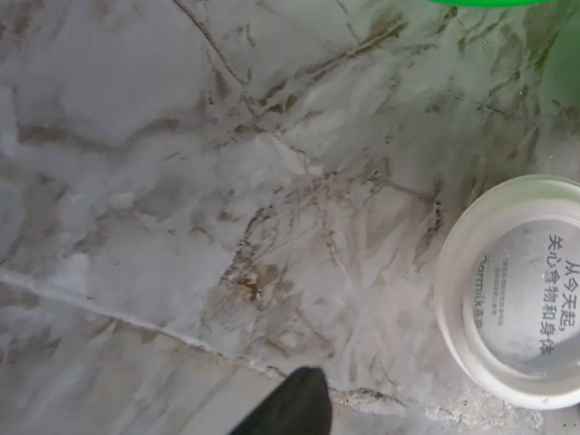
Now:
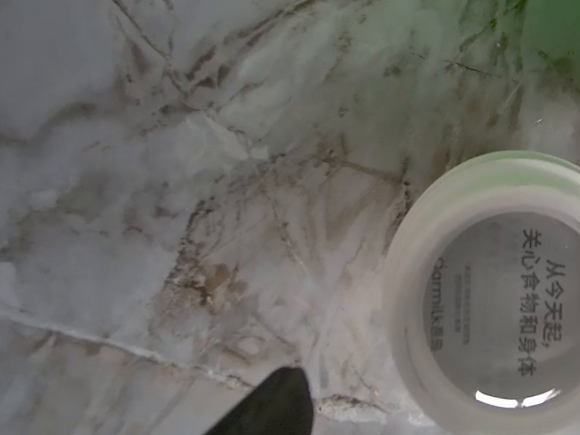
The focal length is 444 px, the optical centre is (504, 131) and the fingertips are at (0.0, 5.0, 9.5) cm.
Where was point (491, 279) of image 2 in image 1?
[522, 273]
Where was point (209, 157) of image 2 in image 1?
[272, 171]
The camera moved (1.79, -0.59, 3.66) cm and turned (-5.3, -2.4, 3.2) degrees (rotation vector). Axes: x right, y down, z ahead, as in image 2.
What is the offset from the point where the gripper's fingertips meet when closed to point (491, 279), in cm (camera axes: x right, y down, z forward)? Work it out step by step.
In image 1: (522, 273)
Lens distortion: small
With the camera's turn undone = (522, 273) rotated by (5.3, 2.4, -3.2) degrees = (547, 228)
Shift in x = 547 - 491 = 56 px
Pixels from centre = 547 - 504 = 43 px
Depth = (focal length * move right - pixels from centre * move ahead) / shift = (444 * 1.79 - 43 * 3.66) / 56 = (794.76 - 157.38) / 56 = 637.38 / 56 = 11.4 cm
Right of the camera: about -0.3 cm
Down from the camera: about 3.5 cm
From the fingertips = (right, down, depth) - fingertips = (-0.3, 3.5, 11.4) - (0.0, 5.0, 9.5) = (-0.3, -1.5, 1.9) cm
Is that point where the fingertips would close? no
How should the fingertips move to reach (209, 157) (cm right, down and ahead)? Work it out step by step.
In image 1: (272, 171)
Lens distortion: small
With the camera's turn undone = (272, 171) rotated by (5.3, 2.4, -3.2) degrees = (298, 141)
Shift in x = 298 - 209 = 89 px
Pixels from centre = 298 - 504 = -206 px
Depth = (focal length * move right - pixels from centre * move ahead) / shift = (444 * 1.79 - (-206) * 3.66) / 89 = (794.76 - (-753.96)) / 89 = 1548.72 / 89 = 17.4 cm
Right of the camera = (x - centre x) * depth / focal length = (209 - 504) * 17.4 / 444 = -11.6 cm
Down from the camera = (y - centre y) * depth / focal length = (157 - 131) * 17.4 / 444 = 1.0 cm
From the fingertips = (right, down, depth) - fingertips = (-11.6, 1.0, 17.4) - (0.0, 5.0, 9.5) = (-11.6, -4.0, 7.9) cm
Is that point where the fingertips would close? no
